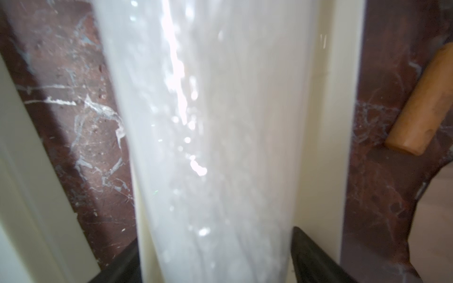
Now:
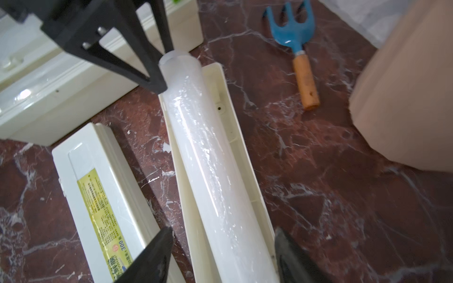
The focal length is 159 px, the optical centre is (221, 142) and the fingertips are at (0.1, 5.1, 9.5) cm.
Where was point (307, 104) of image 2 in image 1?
[404, 144]
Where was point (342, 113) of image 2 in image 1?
[414, 178]
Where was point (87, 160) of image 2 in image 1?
out of view
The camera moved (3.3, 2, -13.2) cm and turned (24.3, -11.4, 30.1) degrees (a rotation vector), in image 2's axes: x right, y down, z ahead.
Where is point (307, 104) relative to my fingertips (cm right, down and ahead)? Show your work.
Match in image 1: (404, 144)
Lens distortion: small
Without the rotation = (404, 144) rotated by (-24.3, 11.4, -30.1) degrees = (473, 92)
Disparity in x = 473 - 307 = 166 px
Pixels from centre = 473 - 221 = 252 px
Depth = (focal length * move right - pixels from centre * move ahead) / disparity = (159 * 3.3 - 252 * (-13.2)) / 166 = (524.7 - (-3326.4)) / 166 = 3851.1 / 166 = 23.2 cm
Right of the camera ~ 12.5 cm
Down from the camera ~ -5.2 cm
Offset = (right, down, depth) - fingertips = (12.5, -5.2, 23.2) - (0.1, 5.1, 9.5) = (12.4, -10.3, 13.7) cm
Between the fingers? no
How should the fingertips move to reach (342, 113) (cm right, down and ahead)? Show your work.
Match in image 1: (414, 178)
Lens distortion: small
Without the rotation = (414, 178) rotated by (-24.3, 11.4, -30.1) degrees = (542, 115)
Disparity in x = 542 - 342 = 200 px
Pixels from centre = 542 - 221 = 321 px
Depth = (focal length * move right - pixels from centre * move ahead) / disparity = (159 * 3.3 - 321 * (-13.2)) / 200 = (524.7 - (-4237.2)) / 200 = 4761.9 / 200 = 23.8 cm
Right of the camera ~ 18.1 cm
Down from the camera ~ -4.1 cm
Offset = (right, down, depth) - fingertips = (18.1, -4.1, 23.8) - (0.1, 5.1, 9.5) = (18.0, -9.2, 14.3) cm
Between the fingers? no
